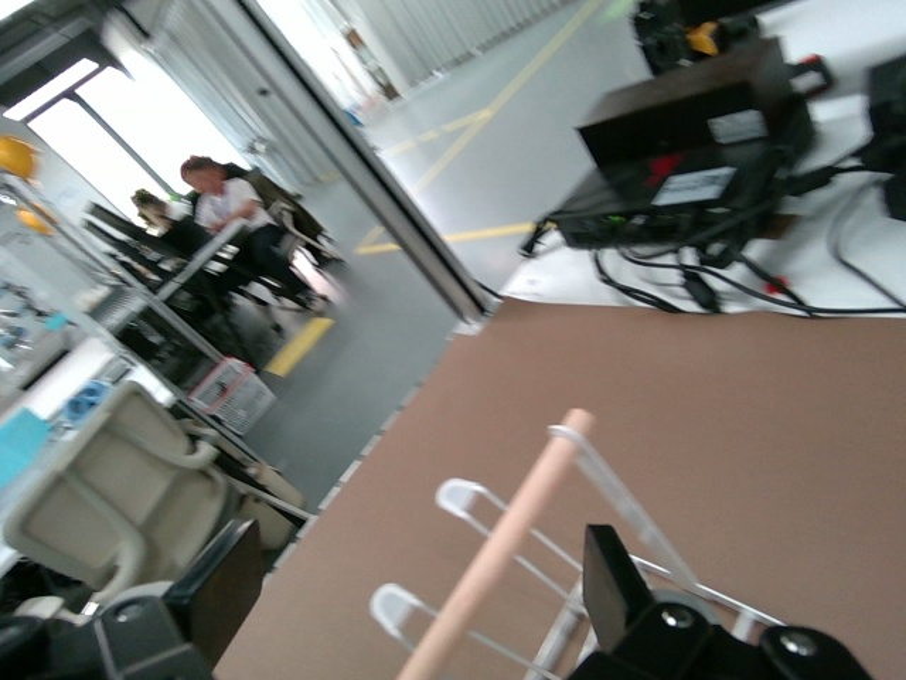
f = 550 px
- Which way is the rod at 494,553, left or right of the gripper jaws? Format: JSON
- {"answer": "right"}
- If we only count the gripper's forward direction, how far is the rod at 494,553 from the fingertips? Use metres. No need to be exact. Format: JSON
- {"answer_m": 0.07}
